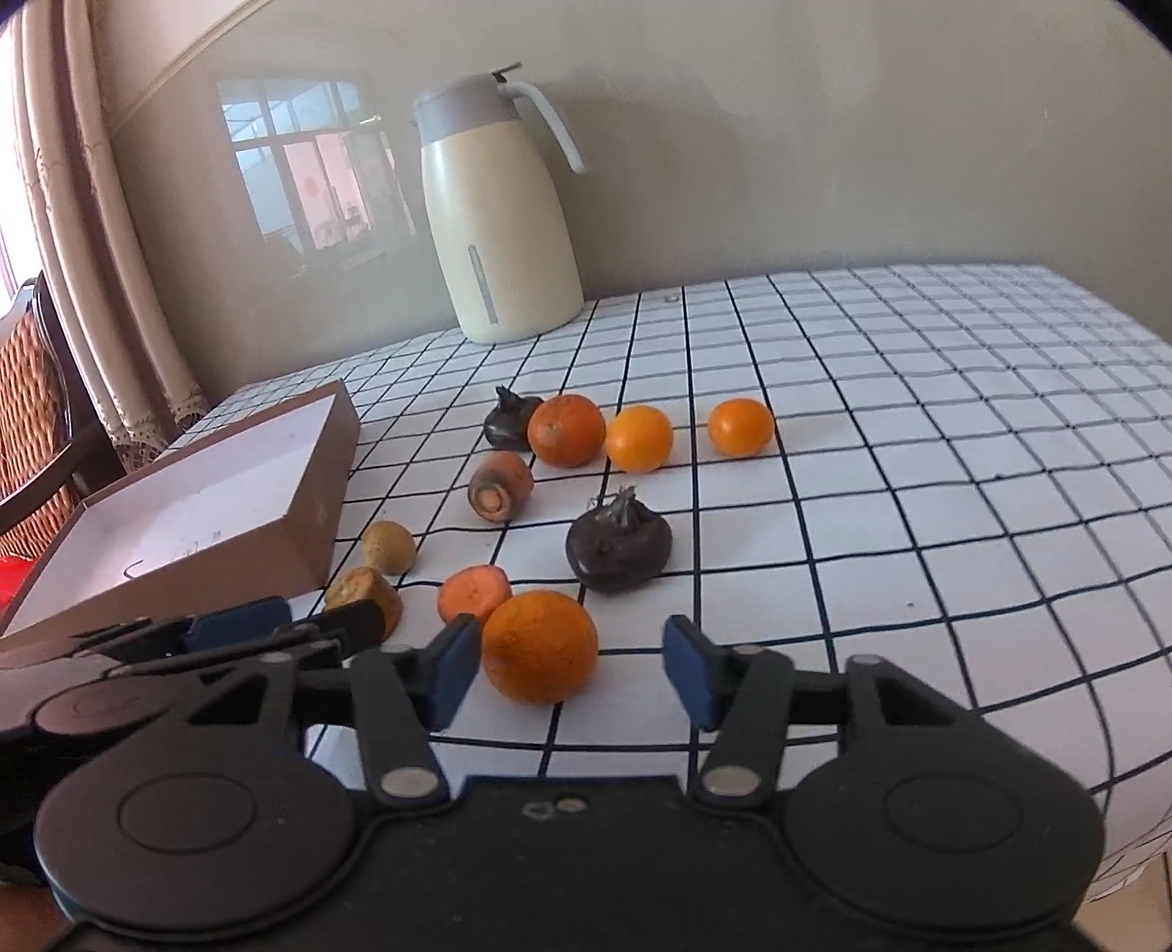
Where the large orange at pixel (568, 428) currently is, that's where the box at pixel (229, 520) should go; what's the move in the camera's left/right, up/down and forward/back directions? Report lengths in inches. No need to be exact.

10 inches right; 2 inches up; 3 inches back

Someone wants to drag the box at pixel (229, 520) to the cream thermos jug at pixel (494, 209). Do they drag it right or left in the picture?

Right

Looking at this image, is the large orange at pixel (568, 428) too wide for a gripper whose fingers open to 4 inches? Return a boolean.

False

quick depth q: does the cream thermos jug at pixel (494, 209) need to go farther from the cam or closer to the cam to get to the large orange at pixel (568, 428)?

Closer

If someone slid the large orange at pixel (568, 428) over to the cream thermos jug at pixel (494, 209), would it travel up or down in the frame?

Up

